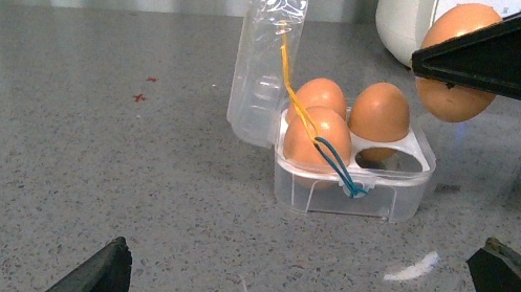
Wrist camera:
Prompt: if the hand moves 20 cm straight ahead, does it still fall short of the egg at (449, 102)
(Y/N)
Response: N

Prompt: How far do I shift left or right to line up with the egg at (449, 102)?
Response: right: 8.1 cm

